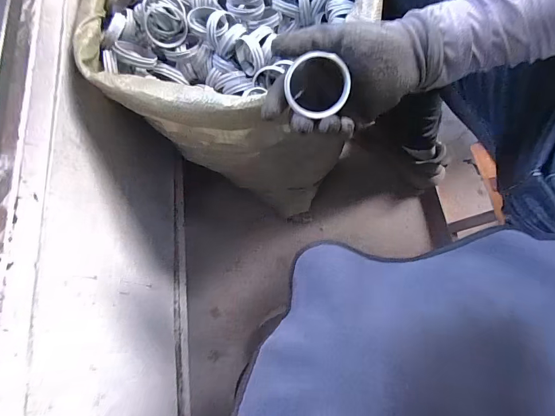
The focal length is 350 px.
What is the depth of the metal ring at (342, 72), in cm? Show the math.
Edges: (317, 51), (317, 120)
Physical span ≈ 6.4 cm
Apparent span = 120 - 51 = 69 px
Depth = focal length × physical span / apparent span = 350 × 6.4 / 69 = 32.5 cm
